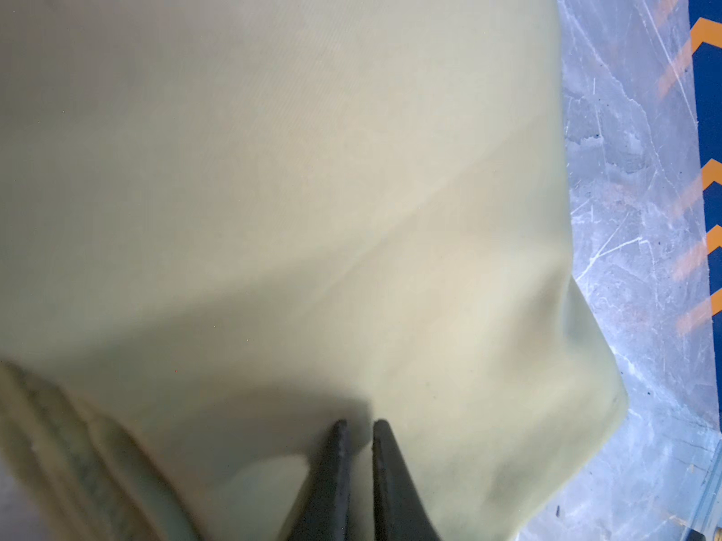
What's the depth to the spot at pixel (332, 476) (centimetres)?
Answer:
7.1
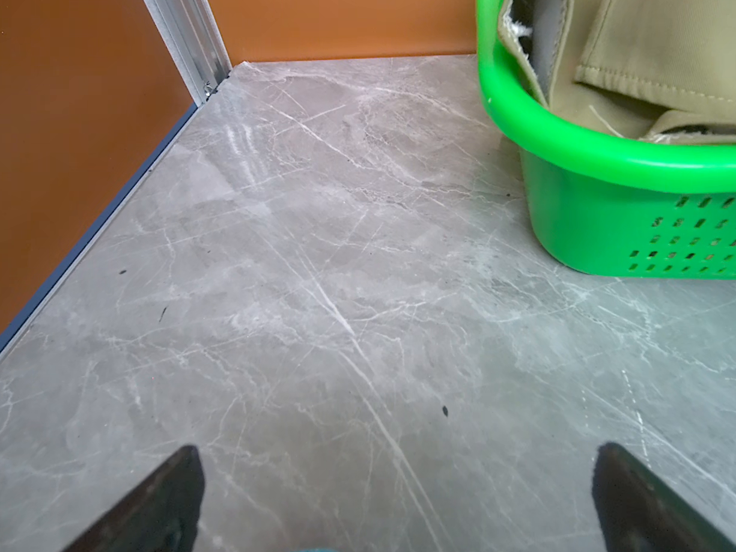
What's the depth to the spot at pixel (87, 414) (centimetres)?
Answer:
20.8
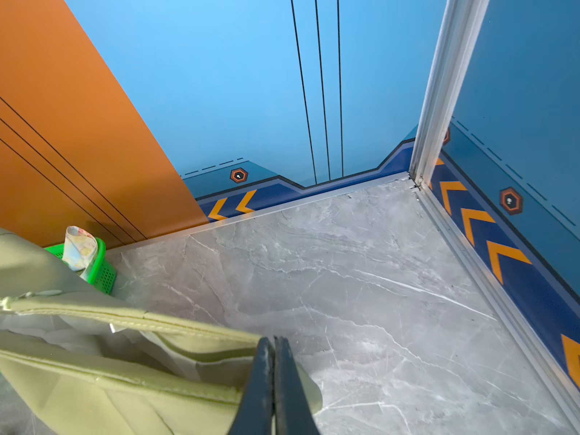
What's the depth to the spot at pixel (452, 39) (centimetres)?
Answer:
44.1
